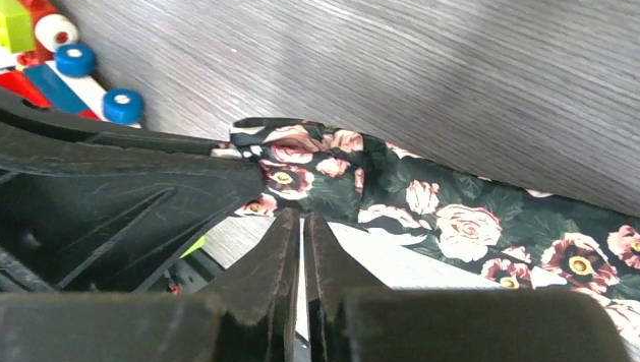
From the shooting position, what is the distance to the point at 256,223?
0.958 ft

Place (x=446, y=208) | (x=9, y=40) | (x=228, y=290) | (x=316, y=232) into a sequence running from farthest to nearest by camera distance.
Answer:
(x=9, y=40) → (x=446, y=208) → (x=316, y=232) → (x=228, y=290)

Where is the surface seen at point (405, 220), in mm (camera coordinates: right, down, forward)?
(35, 16, 181)

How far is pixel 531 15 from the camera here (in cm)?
14.2

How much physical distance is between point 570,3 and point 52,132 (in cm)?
16.9

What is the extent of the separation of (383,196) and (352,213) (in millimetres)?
18

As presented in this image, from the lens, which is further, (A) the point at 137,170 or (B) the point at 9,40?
(B) the point at 9,40

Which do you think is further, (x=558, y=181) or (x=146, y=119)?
(x=146, y=119)

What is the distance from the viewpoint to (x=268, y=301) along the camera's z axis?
0.075m

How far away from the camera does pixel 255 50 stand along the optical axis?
225 millimetres

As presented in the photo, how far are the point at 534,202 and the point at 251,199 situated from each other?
0.107 m

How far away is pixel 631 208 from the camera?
5.82 inches

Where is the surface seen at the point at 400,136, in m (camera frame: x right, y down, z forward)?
(0.035, -0.019, 0.193)

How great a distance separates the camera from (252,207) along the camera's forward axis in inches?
7.18

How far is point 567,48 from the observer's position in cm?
14.0

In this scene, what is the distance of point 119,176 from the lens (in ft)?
0.470

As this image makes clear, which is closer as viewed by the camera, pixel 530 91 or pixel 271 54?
pixel 530 91

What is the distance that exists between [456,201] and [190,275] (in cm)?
25.8

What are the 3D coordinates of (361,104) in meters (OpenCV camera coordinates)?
(0.019, -0.035, 0.198)

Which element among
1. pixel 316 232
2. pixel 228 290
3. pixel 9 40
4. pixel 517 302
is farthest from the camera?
pixel 9 40

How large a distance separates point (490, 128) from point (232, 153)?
0.323 ft

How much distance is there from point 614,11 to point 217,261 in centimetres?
30.3

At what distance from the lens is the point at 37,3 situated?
12.57 inches
